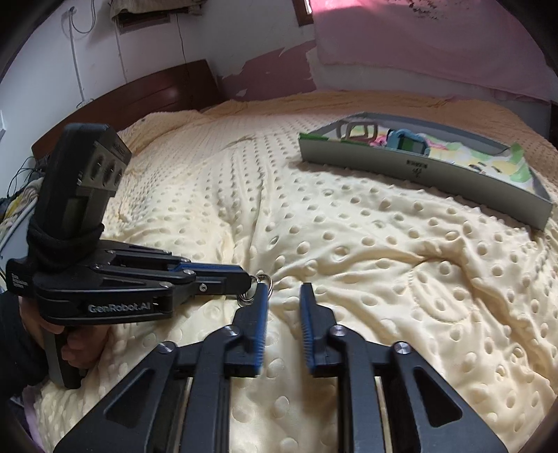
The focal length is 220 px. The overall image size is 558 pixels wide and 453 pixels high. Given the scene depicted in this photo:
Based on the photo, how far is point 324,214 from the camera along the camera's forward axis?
17.8 cm

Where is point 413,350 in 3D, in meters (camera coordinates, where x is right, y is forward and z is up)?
(0.050, 0.061, -0.044)

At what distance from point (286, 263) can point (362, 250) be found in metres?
0.056

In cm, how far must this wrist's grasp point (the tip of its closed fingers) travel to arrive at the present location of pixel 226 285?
4.0

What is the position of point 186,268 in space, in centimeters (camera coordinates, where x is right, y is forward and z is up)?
(-6.5, 13.6, -2.3)

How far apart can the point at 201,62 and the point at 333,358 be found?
193.5 cm

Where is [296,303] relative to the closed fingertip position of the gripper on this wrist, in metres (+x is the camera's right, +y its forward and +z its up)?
(0.009, -0.004, -0.005)

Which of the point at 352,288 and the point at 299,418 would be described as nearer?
the point at 299,418

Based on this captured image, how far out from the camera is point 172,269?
5.46 inches

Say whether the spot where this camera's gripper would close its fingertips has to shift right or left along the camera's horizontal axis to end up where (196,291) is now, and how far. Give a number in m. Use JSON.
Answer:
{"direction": "left", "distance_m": 0.054}

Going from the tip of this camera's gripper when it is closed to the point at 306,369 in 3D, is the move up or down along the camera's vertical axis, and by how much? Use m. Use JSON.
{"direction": "down", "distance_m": 0.028}

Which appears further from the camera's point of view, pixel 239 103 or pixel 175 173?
pixel 239 103

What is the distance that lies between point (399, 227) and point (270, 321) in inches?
4.61

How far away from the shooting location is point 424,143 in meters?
0.197

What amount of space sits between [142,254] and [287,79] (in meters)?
1.445

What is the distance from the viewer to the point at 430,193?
0.553 ft

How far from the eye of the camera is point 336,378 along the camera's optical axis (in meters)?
0.080

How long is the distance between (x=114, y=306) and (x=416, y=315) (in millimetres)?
155

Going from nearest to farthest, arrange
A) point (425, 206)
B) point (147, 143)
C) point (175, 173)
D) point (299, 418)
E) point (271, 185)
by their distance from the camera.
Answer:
point (299, 418)
point (425, 206)
point (271, 185)
point (175, 173)
point (147, 143)

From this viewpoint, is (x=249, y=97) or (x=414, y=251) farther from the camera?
(x=249, y=97)

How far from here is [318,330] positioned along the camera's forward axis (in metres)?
0.080

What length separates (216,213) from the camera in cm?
25.2

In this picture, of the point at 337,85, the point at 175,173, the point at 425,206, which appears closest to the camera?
the point at 425,206

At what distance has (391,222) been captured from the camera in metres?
0.155

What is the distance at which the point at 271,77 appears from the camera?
1.179 meters

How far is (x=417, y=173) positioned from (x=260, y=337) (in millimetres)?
215

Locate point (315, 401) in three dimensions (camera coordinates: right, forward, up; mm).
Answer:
(16, 73, -74)
